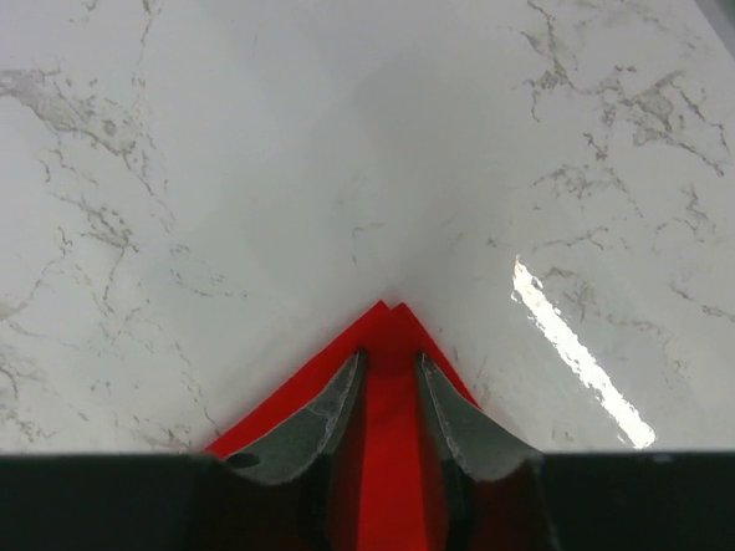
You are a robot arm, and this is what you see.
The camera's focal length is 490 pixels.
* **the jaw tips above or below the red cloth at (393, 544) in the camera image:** Above.
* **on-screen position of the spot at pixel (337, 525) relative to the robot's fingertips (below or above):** Below.
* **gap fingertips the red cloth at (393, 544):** 7.0 centimetres.
